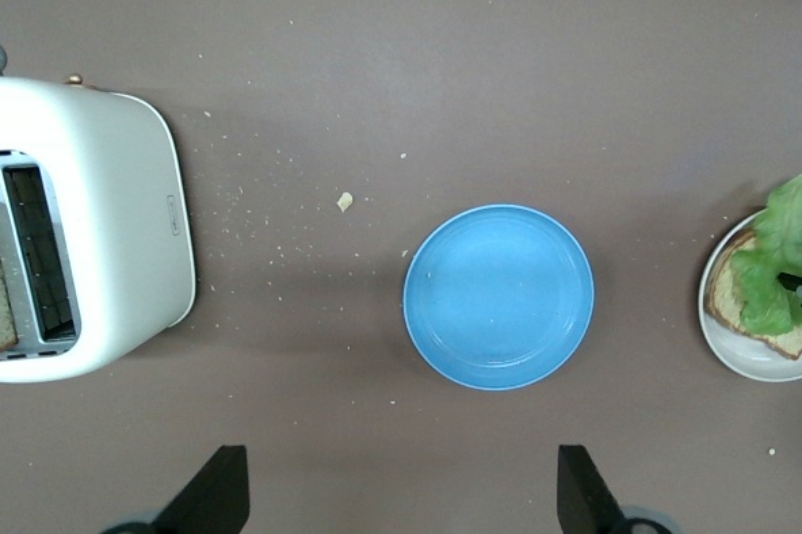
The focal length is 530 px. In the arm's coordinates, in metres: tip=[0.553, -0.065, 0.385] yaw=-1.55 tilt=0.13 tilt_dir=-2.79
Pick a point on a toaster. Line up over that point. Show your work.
Toaster: at (98, 262)
Going straight down, the gripper lands at: (411, 239)
Error right in the picture ≈ -0.227 m
Error up in the picture ≈ 0.018 m, after correcting for the viewing angle (in raw pixels, the point is below the landing spot)
Picture right, in the arm's axes = (cos(yaw), sin(yaw)) = (cos(-1.55), sin(-1.55)) = (0.021, -1.000)
Picture up, in the arm's axes = (-sin(yaw), cos(yaw)) = (1.000, 0.021)
Move = error right * picture right + error up * picture up = -0.227 * (0.021, -1.000) + 0.018 * (1.000, 0.021) = (0.013, 0.227) m
Target = tip + move = (0.553, -0.065) + (0.013, 0.227) = (0.566, 0.162) m
Distance to move = sqrt(0.013^2 + 0.227^2) = 0.227 m
Lined up to begin with (within 0.02 m)? 0.227 >= 0.02, so no
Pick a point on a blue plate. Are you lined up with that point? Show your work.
Blue plate: at (497, 289)
Going straight down, the gripper lands at: (411, 239)
Error right in the picture ≈ 0.090 m
Error up in the picture ≈ -0.055 m
Picture right, in the arm's axes = (cos(yaw), sin(yaw)) = (cos(-1.55), sin(-1.55)) = (0.021, -1.000)
Picture up, in the arm's axes = (-sin(yaw), cos(yaw)) = (1.000, 0.021)
Move = error right * picture right + error up * picture up = 0.090 * (0.021, -1.000) + (-0.055) * (1.000, 0.021) = (-0.053, -0.091) m
Target = tip + move = (0.553, -0.065) + (-0.053, -0.091) = (0.500, -0.156) m
Distance to move = sqrt((-0.053)^2 + (-0.091)^2) = 0.105 m
Lined up (within 0.02 m)? 0.105 >= 0.02, so no
